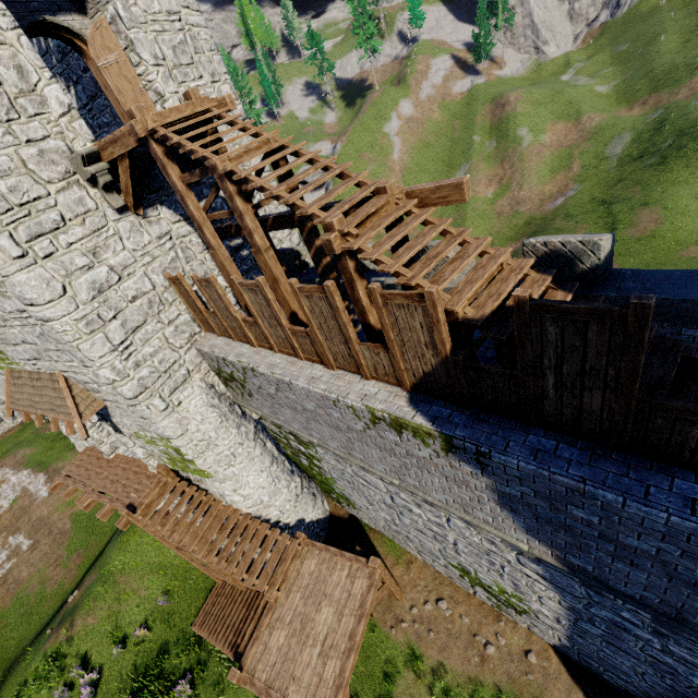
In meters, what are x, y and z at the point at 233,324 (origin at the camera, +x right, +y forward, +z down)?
(-3.13, 9.50, -0.67)

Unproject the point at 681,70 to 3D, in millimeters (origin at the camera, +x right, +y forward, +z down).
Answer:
(41096, 43188, -34483)

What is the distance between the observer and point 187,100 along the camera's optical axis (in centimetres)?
810

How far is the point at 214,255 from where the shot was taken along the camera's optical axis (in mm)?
9133

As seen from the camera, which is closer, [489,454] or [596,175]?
[489,454]

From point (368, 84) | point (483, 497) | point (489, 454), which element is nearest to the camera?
point (489, 454)

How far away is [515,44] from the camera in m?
61.4

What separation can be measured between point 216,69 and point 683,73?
6003 centimetres

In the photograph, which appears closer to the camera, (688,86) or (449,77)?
(688,86)

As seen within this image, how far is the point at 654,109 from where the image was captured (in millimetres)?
42875

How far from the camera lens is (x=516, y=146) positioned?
49.4 metres

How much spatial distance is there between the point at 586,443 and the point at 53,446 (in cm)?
3715

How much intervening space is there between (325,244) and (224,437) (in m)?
8.08

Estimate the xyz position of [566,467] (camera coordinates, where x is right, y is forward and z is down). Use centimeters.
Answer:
(272, 437, 148)

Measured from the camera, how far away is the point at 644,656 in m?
7.16

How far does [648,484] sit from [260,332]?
7.69 m

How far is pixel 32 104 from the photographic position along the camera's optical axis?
7.70 metres

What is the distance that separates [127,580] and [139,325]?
13.9 meters

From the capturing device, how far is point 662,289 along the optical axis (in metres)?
6.08

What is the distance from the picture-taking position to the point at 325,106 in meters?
71.0

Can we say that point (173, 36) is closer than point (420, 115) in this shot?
Yes

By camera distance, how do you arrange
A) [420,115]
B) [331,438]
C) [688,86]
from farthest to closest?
[420,115]
[688,86]
[331,438]

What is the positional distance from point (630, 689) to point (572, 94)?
218 feet
